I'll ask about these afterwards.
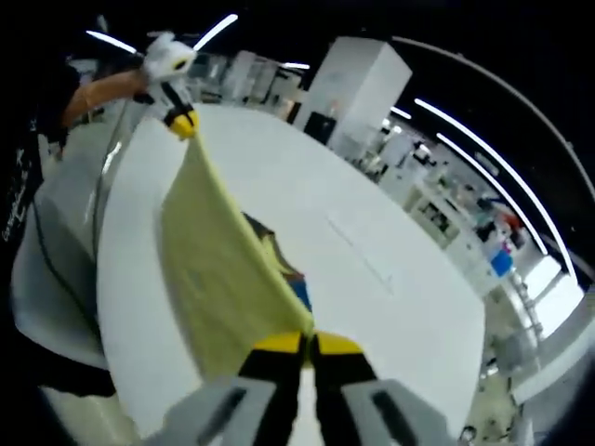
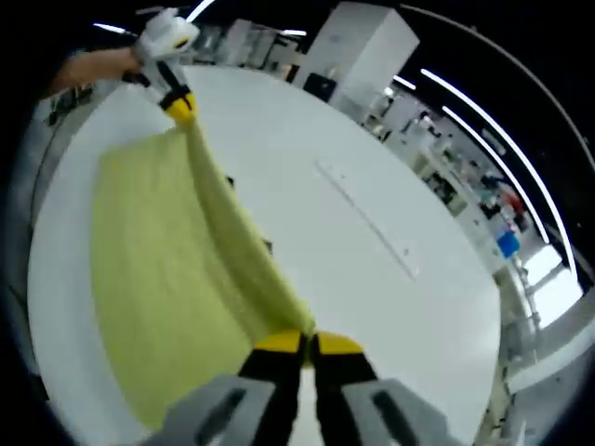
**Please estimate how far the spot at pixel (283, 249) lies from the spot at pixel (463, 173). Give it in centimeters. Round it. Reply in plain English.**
The distance separating the spot at pixel (283, 249) and the spot at pixel (463, 173) is roughly 593 cm.

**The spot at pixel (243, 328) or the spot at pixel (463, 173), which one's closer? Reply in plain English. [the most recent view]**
Between the spot at pixel (463, 173) and the spot at pixel (243, 328), the lens is nearest to the spot at pixel (243, 328).

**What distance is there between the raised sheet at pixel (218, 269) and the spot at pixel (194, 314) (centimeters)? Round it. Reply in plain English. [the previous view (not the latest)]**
Measured in 3D, the distance from the raised sheet at pixel (218, 269) to the spot at pixel (194, 314) is 10 cm.

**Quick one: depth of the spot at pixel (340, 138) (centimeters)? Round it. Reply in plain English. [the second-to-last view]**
The depth of the spot at pixel (340, 138) is 261 cm.

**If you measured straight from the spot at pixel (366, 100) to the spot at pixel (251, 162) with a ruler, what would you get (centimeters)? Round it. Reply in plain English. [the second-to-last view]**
A straight line from the spot at pixel (366, 100) to the spot at pixel (251, 162) would be 267 cm long.

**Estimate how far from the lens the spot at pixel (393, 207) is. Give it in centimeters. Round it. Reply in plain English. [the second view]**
Seen from the camera, the spot at pixel (393, 207) lies at a depth of 42 cm.

